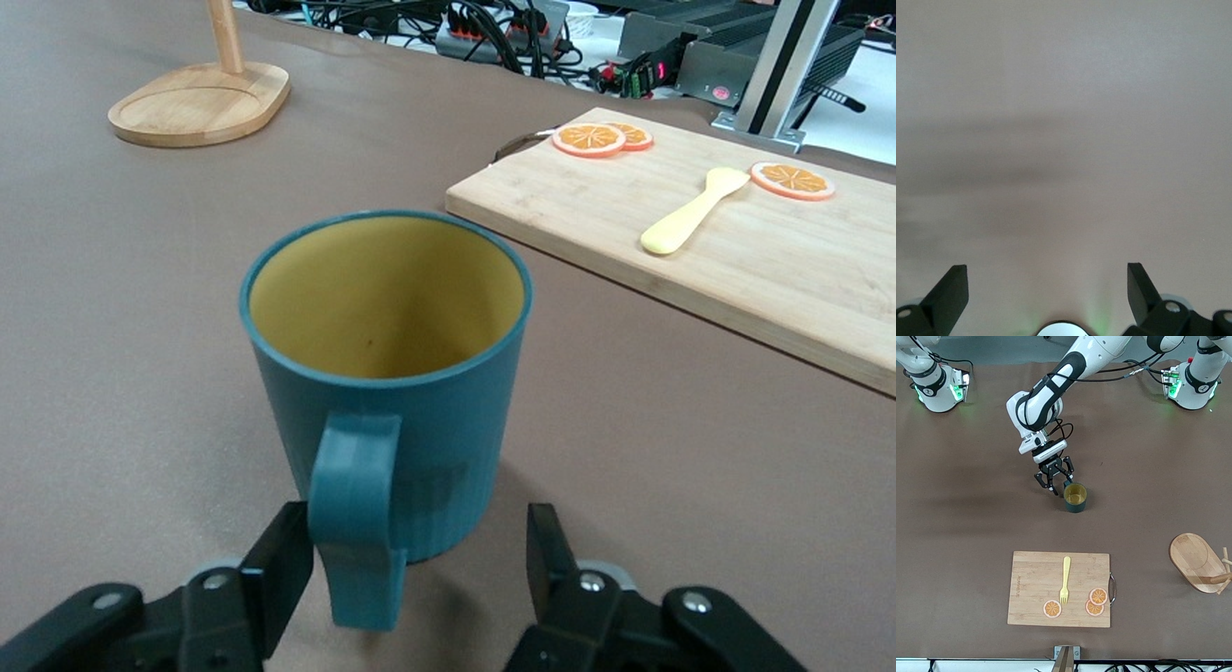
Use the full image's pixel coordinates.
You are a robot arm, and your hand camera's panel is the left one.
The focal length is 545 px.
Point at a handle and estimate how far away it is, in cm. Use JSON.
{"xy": [356, 519], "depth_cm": 11.7}
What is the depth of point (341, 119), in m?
0.508
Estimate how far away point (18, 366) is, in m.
0.255
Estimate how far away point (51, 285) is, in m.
0.303
